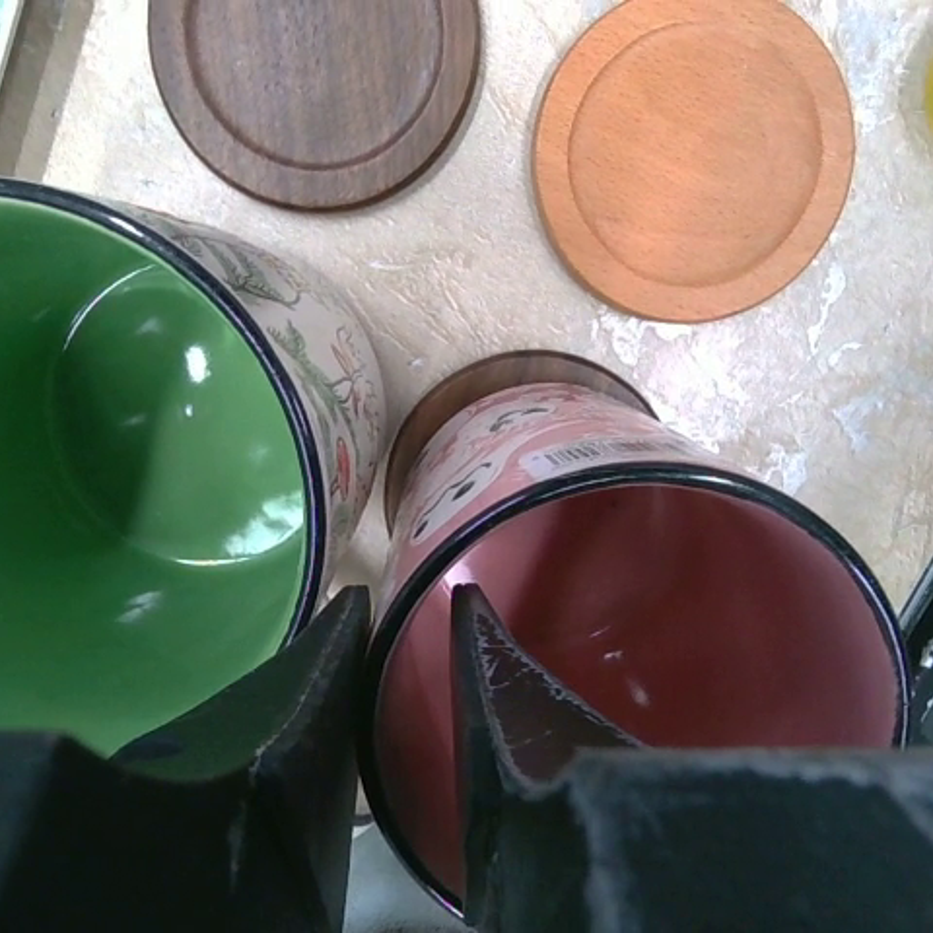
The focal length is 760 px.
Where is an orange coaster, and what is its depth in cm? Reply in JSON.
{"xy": [696, 140], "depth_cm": 21.3}
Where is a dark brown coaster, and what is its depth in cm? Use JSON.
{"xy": [319, 105], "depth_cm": 20.7}
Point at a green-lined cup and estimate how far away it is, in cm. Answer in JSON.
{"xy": [103, 422], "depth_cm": 21.6}
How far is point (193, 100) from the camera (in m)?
0.206
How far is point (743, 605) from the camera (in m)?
0.165
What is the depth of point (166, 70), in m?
0.205
